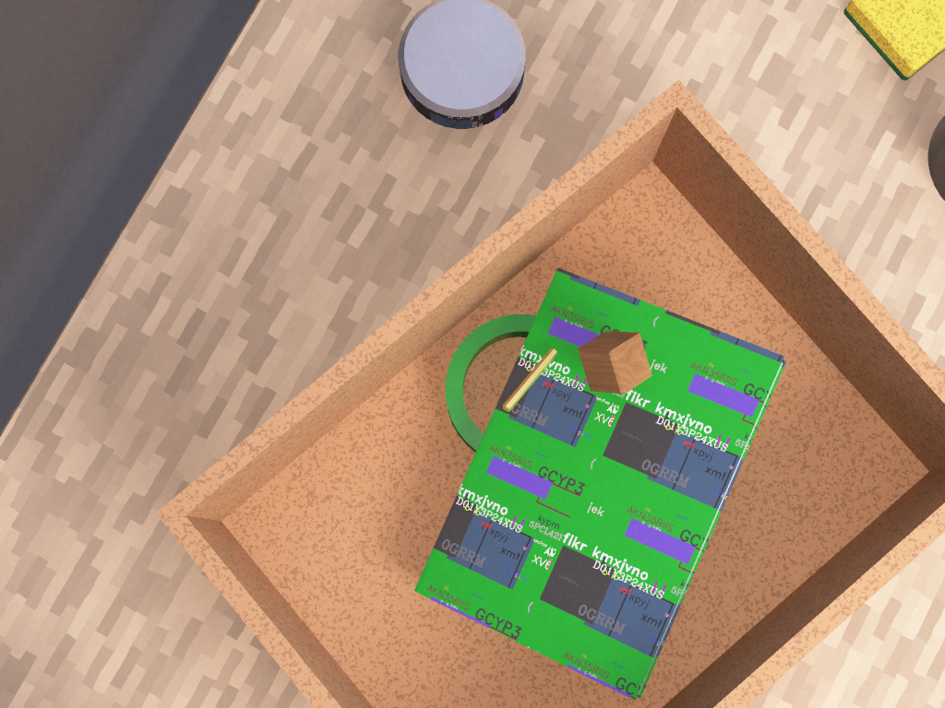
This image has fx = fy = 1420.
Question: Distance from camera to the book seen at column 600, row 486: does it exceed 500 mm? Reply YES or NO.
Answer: YES

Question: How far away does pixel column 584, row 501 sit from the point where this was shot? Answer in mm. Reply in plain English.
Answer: Looks like 867 mm.

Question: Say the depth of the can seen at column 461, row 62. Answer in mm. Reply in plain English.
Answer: I'd estimate 939 mm.

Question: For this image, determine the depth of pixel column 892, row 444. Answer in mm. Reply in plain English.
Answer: Around 934 mm.

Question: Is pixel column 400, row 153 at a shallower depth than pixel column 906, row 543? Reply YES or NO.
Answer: NO

